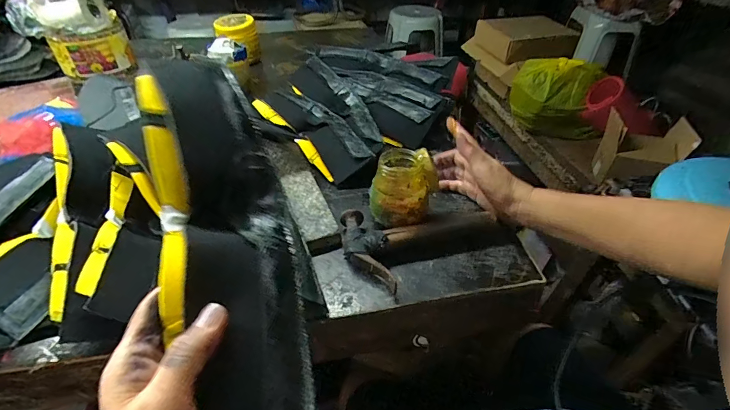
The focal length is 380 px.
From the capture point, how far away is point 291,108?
668 millimetres

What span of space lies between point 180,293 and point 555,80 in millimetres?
1062

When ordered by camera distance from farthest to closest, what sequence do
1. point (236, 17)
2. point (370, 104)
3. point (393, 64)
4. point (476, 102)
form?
point (476, 102) > point (236, 17) > point (393, 64) > point (370, 104)

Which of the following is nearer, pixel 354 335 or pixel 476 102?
pixel 354 335

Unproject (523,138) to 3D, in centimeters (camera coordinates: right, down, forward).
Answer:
(50.0, -21.1, 119.0)

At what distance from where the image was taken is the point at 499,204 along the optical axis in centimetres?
44.0

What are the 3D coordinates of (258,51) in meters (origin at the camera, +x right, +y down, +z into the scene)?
(-0.265, -0.379, 0.934)

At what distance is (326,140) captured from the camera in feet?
1.905

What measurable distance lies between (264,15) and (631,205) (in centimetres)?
244.8

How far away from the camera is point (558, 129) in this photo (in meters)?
1.080

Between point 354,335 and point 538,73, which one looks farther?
point 538,73

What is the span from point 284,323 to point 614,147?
965 mm

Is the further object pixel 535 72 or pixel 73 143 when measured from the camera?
pixel 535 72

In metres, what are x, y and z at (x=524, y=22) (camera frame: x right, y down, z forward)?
(0.504, -0.580, 1.197)

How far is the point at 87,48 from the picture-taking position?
803 millimetres

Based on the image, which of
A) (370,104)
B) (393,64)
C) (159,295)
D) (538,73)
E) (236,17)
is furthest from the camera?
(538,73)

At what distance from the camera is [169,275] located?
230 mm

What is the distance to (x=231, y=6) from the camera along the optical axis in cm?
226.5

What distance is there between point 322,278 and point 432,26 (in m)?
1.816

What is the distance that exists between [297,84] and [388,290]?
0.481 meters

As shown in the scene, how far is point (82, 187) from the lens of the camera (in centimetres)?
42.0

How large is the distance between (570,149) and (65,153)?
115.4 cm

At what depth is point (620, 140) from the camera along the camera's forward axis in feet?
2.822
